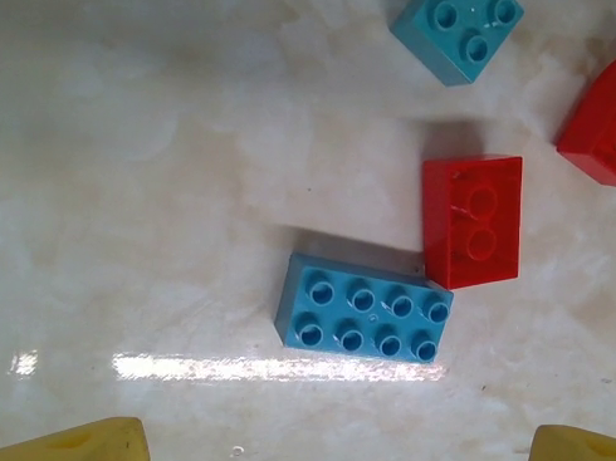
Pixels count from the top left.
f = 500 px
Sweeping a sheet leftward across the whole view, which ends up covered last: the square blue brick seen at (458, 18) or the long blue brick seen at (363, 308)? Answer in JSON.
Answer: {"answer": "the long blue brick"}
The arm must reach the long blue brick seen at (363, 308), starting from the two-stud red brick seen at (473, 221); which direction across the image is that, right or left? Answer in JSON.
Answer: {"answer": "left"}
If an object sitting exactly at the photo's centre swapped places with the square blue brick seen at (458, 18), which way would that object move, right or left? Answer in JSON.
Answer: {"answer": "right"}
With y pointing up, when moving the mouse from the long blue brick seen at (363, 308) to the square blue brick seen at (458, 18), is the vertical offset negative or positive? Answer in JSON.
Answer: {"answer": "positive"}
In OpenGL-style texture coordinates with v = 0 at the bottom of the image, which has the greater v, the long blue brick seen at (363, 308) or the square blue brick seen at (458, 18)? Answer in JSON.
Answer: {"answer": "the square blue brick"}
